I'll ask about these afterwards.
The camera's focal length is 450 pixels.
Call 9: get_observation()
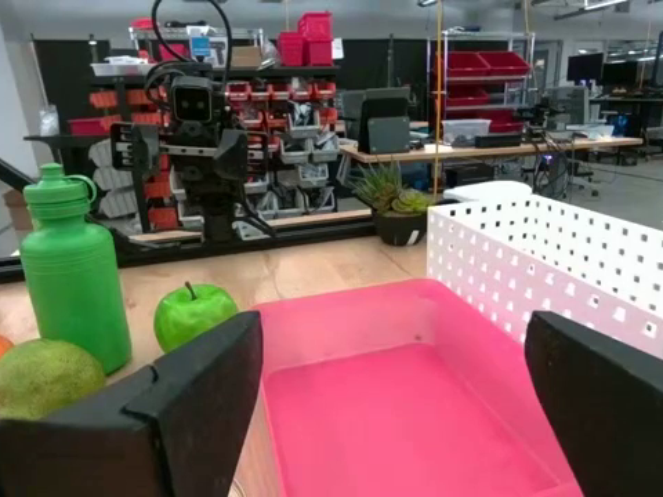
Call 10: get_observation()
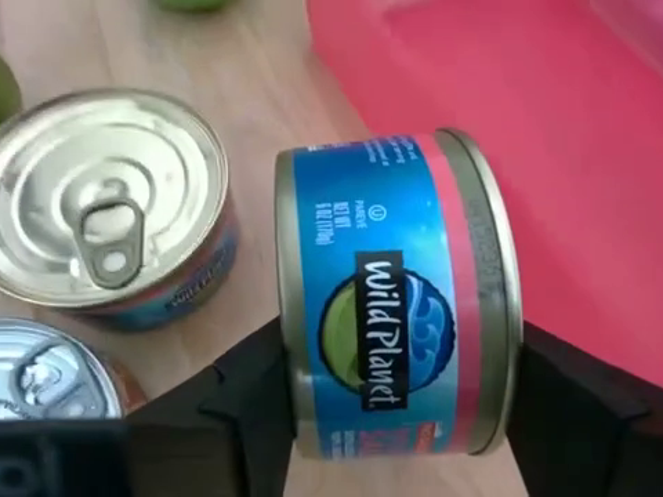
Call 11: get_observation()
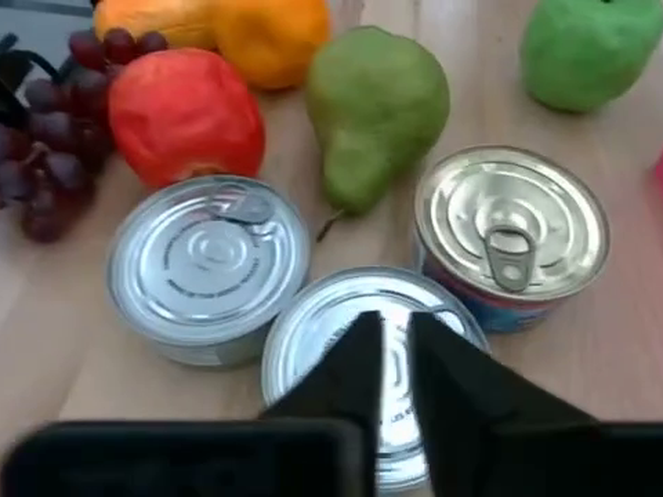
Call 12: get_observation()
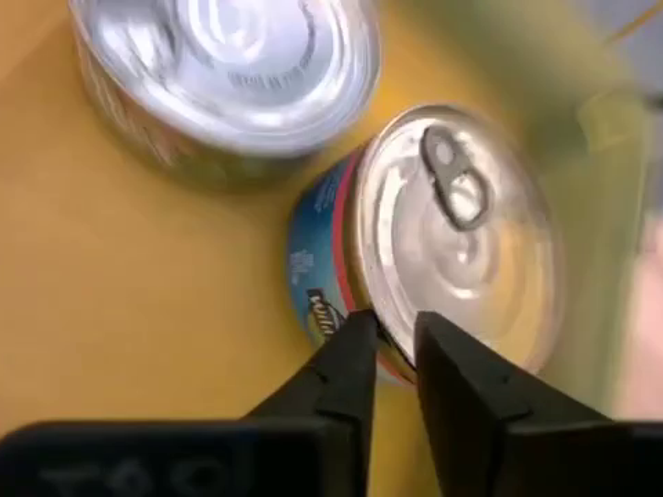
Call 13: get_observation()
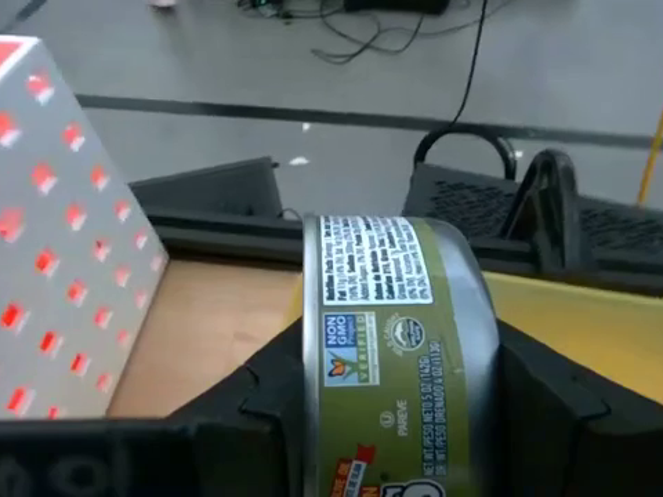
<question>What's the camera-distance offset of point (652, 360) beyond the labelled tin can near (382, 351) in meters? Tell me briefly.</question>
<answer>by 0.097 meters</answer>
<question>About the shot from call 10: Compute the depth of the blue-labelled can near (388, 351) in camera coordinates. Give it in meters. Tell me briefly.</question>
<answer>Close to 0.079 meters.</answer>
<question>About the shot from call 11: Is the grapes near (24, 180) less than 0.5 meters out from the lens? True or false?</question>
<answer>True.</answer>
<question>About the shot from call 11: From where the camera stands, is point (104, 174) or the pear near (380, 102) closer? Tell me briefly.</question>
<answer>The pear near (380, 102), I think.</answer>
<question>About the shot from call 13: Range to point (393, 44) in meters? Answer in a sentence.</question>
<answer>Its depth is about 1.841 meters.</answer>
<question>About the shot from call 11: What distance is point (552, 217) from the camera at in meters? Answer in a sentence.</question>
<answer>I'd estimate 0.194 meters.</answer>
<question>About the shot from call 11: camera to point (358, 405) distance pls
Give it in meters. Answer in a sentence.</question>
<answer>The depth is 0.061 meters.</answer>
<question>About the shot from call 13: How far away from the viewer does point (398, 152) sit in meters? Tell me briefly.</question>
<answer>About 1.460 meters.</answer>
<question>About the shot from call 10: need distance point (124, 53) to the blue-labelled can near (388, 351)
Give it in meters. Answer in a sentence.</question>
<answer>They're about 0.234 meters apart.</answer>
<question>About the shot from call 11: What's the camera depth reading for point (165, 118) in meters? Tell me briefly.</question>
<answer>Roughly 0.202 meters from the viewpoint.</answer>
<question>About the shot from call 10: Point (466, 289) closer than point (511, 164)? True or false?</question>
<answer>True.</answer>
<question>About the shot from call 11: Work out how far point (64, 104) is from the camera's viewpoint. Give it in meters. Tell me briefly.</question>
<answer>0.234 meters.</answer>
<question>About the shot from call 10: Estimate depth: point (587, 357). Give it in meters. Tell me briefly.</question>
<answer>0.076 meters or so.</answer>
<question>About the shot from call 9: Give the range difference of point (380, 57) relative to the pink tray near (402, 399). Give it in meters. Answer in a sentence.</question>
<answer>My estimate is 4.278 meters.</answer>
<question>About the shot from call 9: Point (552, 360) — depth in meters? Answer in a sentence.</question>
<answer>It's 0.090 meters away.</answer>
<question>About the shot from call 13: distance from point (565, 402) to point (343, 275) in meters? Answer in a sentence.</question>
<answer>It comes to 0.045 meters.</answer>
